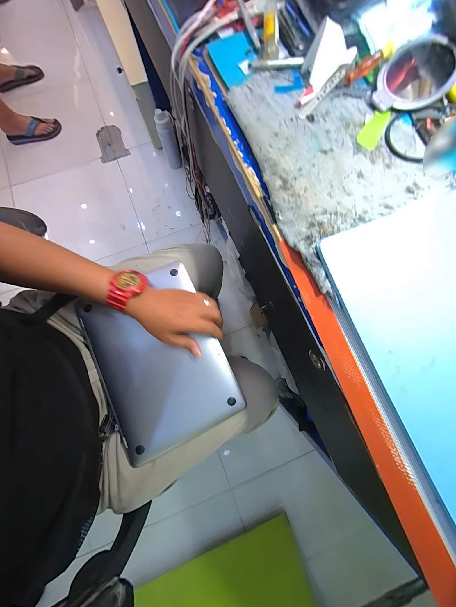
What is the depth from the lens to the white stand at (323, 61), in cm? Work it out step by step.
Edge pixels: (341, 27), (299, 117)
Real size across the view: about 12.4 cm
Size in pixels = sqrt((341 - 299)^2 + (117 - 27)^2) = 99 px
Focal length: about 210 px
Depth = focal length * real size / size in pixels = 210 * 12.4 / 99 = 26.3 cm
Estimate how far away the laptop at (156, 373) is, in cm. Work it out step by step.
Edge pixels: (147, 274), (212, 428)
Real size across the view: about 30.2 cm
Size in pixels = sqrt((212 - 147)^2 + (428 - 274)^2) = 167 px
Depth = focal length * real size / size in pixels = 210 * 30.2 / 167 = 38.0 cm
